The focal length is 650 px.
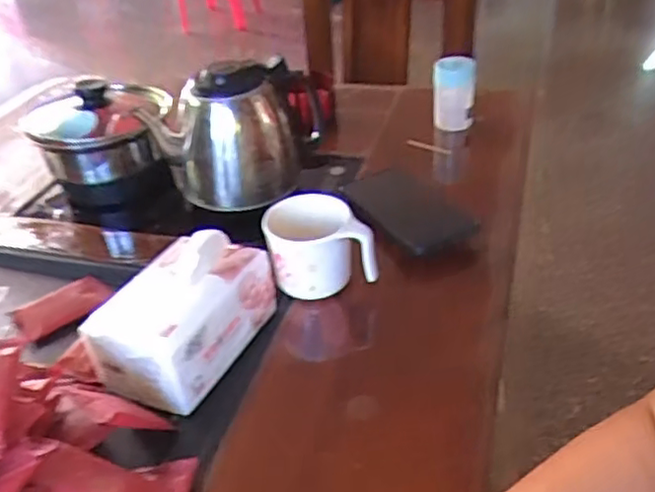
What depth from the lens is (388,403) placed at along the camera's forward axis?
0.482 m

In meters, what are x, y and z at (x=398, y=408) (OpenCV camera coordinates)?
(0.052, 0.120, 0.479)

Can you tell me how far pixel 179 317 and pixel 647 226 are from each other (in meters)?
1.759

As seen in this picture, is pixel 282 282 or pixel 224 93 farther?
pixel 224 93

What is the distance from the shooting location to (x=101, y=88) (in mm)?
732

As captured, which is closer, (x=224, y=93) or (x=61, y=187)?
(x=224, y=93)

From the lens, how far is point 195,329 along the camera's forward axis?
490 millimetres

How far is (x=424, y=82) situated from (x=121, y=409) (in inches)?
64.37

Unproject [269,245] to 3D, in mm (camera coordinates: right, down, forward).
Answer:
(-50, 0, 558)

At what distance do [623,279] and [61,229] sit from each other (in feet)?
4.848

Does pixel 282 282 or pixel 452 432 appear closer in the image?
pixel 452 432

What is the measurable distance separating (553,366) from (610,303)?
0.298 m

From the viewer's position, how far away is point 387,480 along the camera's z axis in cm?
44.6

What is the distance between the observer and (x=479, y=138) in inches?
34.70

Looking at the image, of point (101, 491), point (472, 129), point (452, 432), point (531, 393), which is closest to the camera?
point (101, 491)

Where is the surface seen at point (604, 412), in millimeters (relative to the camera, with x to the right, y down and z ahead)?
(598, 359, 1405)

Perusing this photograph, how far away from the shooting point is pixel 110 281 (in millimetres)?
662

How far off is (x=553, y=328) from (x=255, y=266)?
122.8cm

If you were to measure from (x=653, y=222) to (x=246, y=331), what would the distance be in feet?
5.601

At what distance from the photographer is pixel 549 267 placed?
5.776 ft

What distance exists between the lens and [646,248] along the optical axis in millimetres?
1827

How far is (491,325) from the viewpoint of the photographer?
0.560 meters

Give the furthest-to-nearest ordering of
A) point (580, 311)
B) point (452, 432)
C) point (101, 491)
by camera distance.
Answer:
point (580, 311)
point (452, 432)
point (101, 491)
